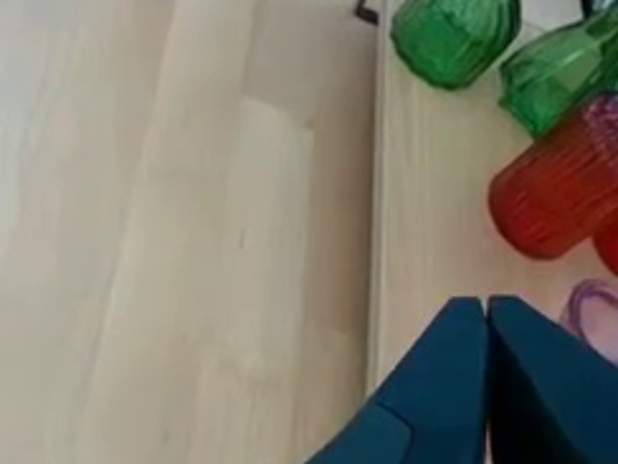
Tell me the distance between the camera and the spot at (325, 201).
The camera is 46.8 centimeters from the spot at (325, 201).
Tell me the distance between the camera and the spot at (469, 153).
The camera is 46.9 centimeters from the spot at (469, 153).
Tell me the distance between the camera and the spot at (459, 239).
The camera is 43.8 centimeters from the spot at (459, 239).
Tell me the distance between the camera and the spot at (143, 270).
The camera is 40.5 centimeters from the spot at (143, 270).
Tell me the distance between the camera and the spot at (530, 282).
The camera is 44.6 centimeters from the spot at (530, 282).
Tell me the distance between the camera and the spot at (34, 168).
The camera is 40.5 centimeters from the spot at (34, 168).
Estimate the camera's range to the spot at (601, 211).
Its depth is about 42.5 centimeters.
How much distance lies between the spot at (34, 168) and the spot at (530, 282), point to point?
Close to 26.2 centimeters.
